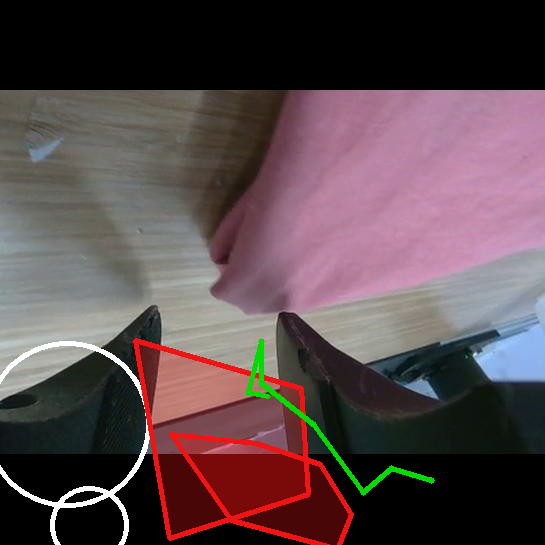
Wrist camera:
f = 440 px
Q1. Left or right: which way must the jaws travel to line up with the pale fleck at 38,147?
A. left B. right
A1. A. left

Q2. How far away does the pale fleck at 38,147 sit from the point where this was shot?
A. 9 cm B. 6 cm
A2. A. 9 cm

